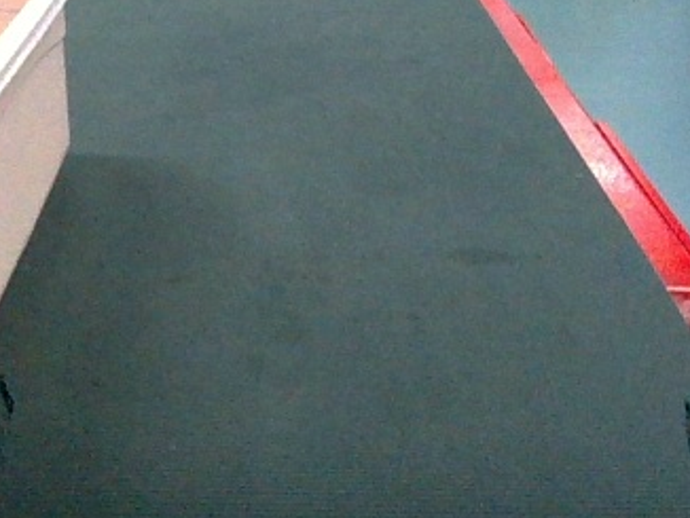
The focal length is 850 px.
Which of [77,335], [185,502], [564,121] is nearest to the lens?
[185,502]

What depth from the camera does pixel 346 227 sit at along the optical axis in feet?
1.74

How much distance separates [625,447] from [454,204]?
21.3cm

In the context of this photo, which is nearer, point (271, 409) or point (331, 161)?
point (271, 409)

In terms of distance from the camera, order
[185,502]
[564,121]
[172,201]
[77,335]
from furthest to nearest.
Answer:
[564,121] > [172,201] > [77,335] > [185,502]

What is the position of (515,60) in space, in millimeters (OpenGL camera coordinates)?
(156, 184, -789)

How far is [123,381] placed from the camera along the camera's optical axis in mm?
408

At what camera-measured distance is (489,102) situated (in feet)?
2.32

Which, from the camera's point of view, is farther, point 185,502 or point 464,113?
point 464,113

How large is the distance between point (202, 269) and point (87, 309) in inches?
2.76

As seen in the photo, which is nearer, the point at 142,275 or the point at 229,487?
the point at 229,487

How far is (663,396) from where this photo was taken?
42.4 centimetres

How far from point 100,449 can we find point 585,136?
17.49 inches

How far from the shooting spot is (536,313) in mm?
469

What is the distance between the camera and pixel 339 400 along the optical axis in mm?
408

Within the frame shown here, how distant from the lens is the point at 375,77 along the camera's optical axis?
2.434 feet

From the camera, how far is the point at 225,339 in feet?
1.44

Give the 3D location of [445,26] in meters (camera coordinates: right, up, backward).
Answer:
(0.100, 0.236, -0.856)

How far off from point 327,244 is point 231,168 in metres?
0.12

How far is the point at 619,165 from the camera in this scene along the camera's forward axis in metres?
0.62

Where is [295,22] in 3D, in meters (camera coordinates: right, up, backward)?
(-0.052, 0.243, -0.854)

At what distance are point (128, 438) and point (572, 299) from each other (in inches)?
9.91

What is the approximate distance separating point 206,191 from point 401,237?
13.6cm
